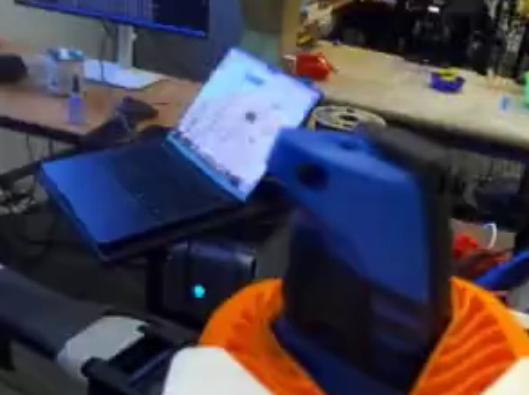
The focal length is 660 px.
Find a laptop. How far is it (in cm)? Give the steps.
Pixel: (132, 190)
Opposite edges: (78, 224), (308, 84)
Size in the image = sqrt((308 - 78)^2 + (224 - 84)^2) = 269 px
Physical size: about 41.7 cm
Distance from the camera = focal length * physical size / size in the image = 660 * 41.7 / 269 = 102.3 cm
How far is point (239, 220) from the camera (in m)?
1.038
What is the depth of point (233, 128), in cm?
113.7
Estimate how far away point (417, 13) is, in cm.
308.2
